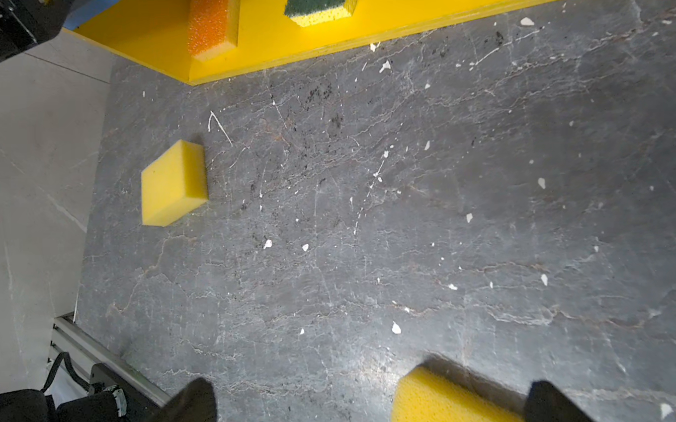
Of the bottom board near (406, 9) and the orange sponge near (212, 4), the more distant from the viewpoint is the orange sponge.
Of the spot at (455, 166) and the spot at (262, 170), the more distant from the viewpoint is the spot at (262, 170).
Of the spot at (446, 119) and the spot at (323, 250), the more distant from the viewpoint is the spot at (323, 250).
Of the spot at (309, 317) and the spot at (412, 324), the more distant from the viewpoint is the spot at (309, 317).
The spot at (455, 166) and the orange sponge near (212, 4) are 34.3 cm apart.
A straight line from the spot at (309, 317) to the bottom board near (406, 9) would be 26.1 cm long.
